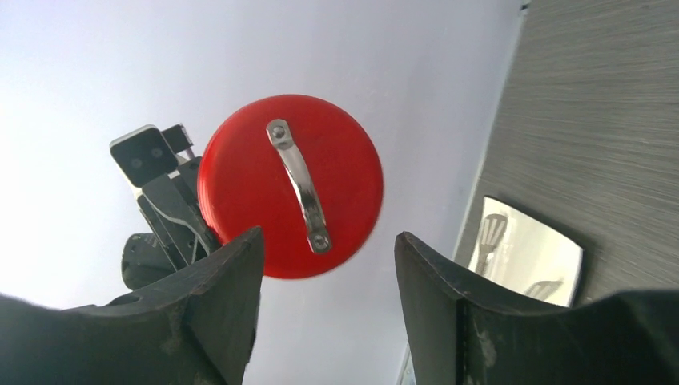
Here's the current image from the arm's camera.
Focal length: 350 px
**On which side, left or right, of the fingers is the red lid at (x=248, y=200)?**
It's left for the red lid at (x=248, y=200).

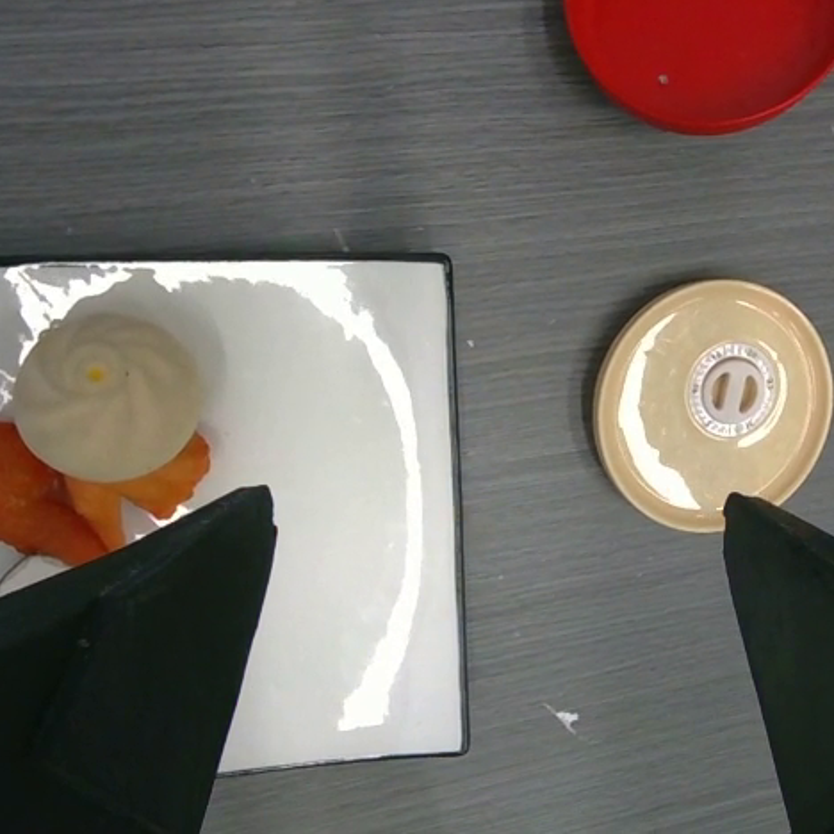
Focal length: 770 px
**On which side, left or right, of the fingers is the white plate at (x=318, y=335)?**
It's left for the white plate at (x=318, y=335).

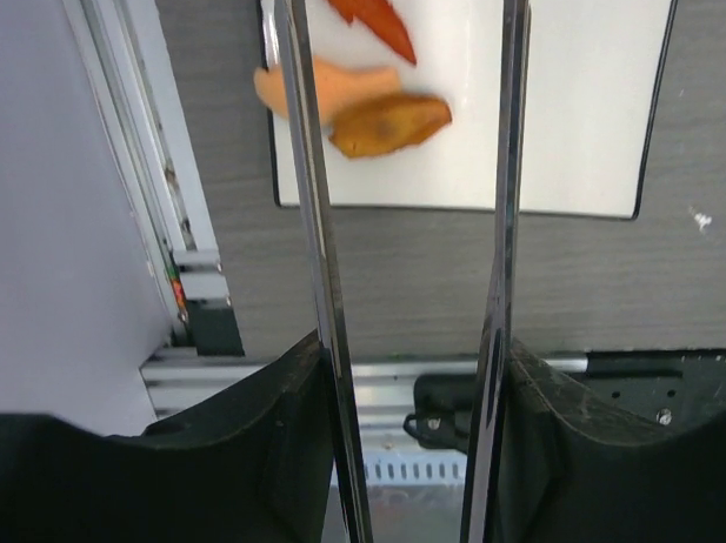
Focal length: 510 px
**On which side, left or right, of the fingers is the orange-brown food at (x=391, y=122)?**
It's left for the orange-brown food at (x=391, y=122).

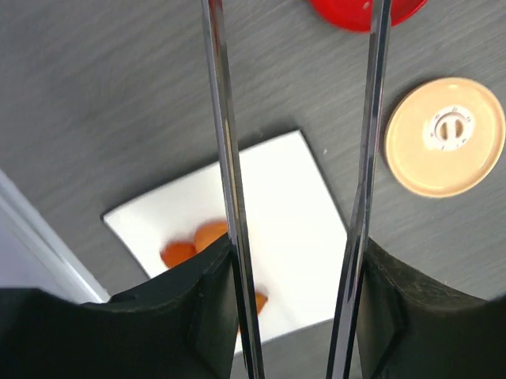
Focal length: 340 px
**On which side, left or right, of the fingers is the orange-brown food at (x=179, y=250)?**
It's left for the orange-brown food at (x=179, y=250).

